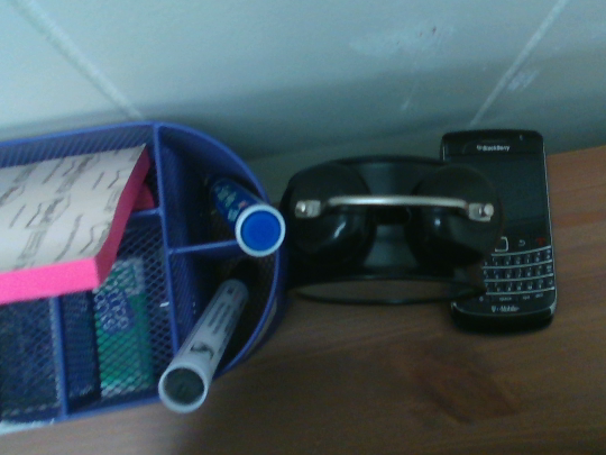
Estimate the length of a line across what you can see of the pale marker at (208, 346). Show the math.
Real span ≈ 1.5 cm
Endpoints: (188, 336), (224, 354)
Span in pixels = √((224 − 188)² + (354 − 336)²) = 40 px
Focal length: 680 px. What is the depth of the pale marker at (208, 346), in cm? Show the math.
Depth = focal length × real span / span in pixels = 680 × 1.5 / 40 = 25.5 cm
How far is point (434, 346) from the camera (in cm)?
36.8
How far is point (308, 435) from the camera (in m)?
0.357
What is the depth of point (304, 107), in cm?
32.8
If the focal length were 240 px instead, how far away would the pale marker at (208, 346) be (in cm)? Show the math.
Depth = focal length × real span / span in pixels = 240 × 1.5 / 40 = 9.0 cm
